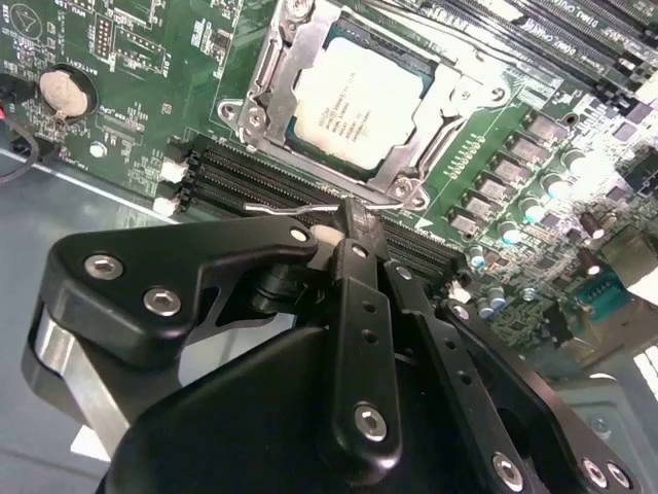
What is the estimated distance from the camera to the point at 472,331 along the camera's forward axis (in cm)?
11.6

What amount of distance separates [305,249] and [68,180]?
15.4 centimetres

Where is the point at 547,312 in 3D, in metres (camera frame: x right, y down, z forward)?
(0.124, 0.038, 0.227)

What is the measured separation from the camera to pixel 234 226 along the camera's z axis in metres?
0.104

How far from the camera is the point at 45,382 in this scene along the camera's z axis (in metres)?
0.079

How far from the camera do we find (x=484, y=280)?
22.0 centimetres

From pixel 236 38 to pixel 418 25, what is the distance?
69mm

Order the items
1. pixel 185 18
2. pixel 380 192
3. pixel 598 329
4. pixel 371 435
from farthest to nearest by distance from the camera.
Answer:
1. pixel 598 329
2. pixel 380 192
3. pixel 185 18
4. pixel 371 435

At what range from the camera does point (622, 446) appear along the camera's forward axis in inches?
6.51

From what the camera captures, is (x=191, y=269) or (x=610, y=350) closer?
(x=191, y=269)

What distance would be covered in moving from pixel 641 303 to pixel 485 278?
0.071 meters

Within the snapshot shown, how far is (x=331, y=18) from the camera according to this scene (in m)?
0.144

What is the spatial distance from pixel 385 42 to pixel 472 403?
0.413 feet

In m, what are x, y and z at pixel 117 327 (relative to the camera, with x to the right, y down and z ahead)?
(-0.035, 0.014, 0.067)

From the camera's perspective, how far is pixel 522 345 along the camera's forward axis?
0.249 meters

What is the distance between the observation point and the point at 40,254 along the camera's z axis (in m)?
0.168

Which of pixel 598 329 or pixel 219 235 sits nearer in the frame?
pixel 219 235

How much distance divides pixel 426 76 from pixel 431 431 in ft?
0.413

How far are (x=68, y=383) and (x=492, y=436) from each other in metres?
0.078

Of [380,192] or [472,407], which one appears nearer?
[472,407]

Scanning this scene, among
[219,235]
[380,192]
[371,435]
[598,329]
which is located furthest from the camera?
[598,329]

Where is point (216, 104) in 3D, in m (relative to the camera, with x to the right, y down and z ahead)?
(-0.048, -0.060, 0.175)

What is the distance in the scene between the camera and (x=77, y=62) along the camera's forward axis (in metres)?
0.170
